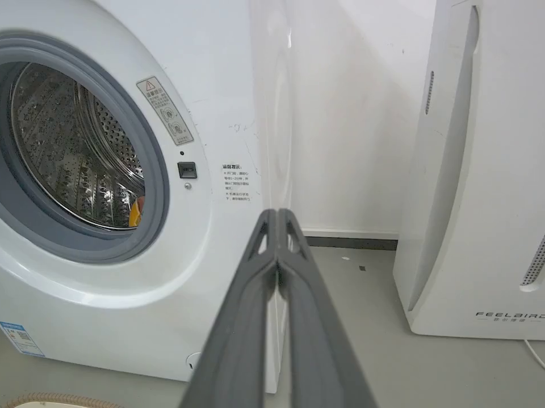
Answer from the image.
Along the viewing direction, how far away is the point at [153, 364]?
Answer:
0.554 meters
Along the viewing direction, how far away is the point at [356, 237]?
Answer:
0.937 meters
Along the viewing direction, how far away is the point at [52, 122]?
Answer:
0.519 meters
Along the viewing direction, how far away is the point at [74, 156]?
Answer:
0.573 meters
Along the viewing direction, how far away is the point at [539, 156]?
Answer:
0.411 meters
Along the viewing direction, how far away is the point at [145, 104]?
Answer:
0.325 meters
